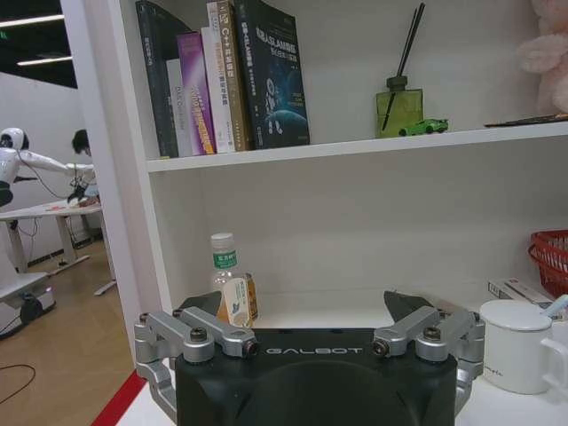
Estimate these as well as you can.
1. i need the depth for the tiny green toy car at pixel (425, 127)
The depth is 22.4 in.
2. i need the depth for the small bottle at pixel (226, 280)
The depth is 24.4 in.
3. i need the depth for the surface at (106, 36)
The depth is 30.3 in.
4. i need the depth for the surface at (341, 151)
The depth is 18.6 in.
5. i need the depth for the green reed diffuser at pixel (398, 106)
The depth is 27.5 in.
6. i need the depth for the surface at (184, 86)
The depth is 23.8 in.
